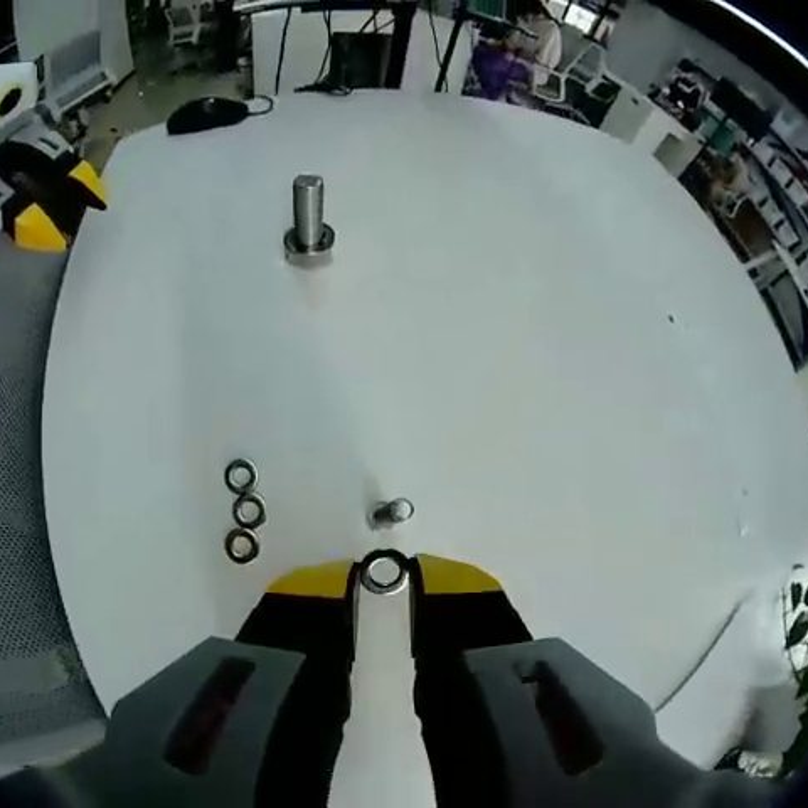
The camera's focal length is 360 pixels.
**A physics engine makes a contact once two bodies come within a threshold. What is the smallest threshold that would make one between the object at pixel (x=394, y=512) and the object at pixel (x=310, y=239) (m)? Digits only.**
0.17

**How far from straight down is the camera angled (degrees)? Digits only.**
23

